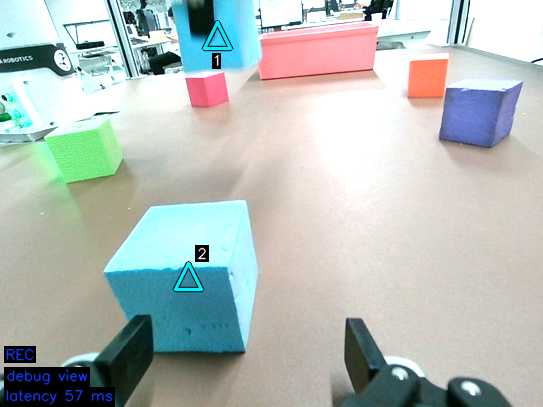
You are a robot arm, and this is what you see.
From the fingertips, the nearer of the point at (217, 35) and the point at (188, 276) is the point at (188, 276).
